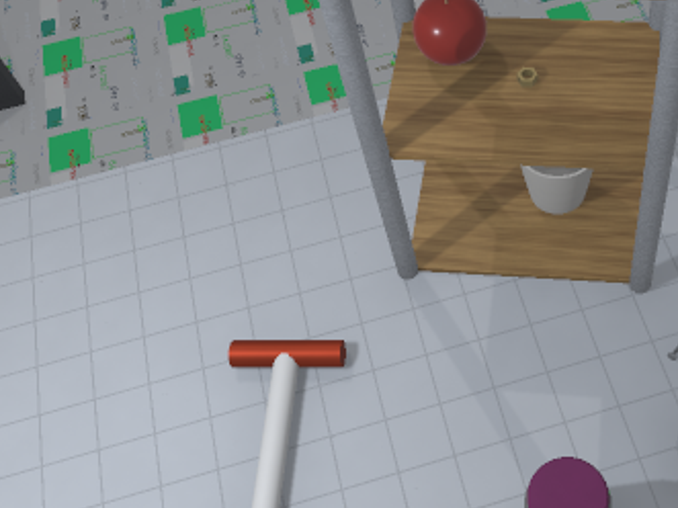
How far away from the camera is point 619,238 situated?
96.8 centimetres

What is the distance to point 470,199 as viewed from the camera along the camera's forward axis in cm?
102.9

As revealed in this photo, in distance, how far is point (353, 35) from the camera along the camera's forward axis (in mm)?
703

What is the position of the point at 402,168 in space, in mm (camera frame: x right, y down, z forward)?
(72, -95, 1074)

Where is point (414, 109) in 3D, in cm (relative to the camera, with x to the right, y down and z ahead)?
(6.8, -12.8, 85.4)

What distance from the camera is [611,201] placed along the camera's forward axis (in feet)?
3.26

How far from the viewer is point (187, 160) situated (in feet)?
3.73

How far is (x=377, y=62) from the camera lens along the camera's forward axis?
2.03 m

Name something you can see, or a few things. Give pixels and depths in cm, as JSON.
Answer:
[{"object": "hammer", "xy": [269, 482], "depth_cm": 89.1}]

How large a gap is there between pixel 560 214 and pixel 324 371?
0.968 ft

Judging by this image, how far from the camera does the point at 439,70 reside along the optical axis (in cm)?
87.2

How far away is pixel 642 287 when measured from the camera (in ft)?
3.04

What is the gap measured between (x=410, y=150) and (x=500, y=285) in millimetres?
215
